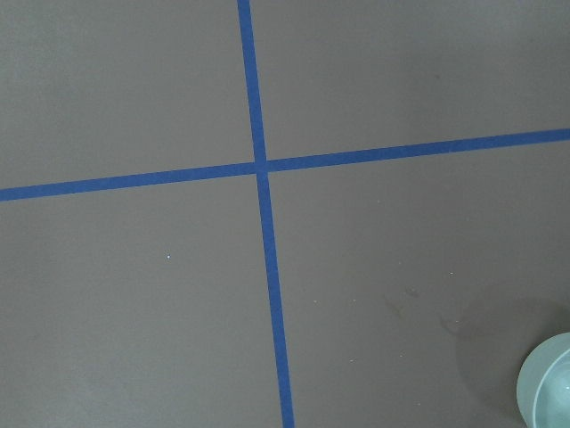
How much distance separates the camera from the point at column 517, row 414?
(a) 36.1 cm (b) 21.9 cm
(a)

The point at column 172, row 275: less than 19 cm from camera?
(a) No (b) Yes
(a)

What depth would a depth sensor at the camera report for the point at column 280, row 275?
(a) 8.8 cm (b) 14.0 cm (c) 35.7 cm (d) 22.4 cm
(c)

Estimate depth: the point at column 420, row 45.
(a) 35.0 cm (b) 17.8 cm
(a)

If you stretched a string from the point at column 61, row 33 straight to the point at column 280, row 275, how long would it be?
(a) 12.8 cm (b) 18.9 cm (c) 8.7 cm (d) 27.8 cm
(d)

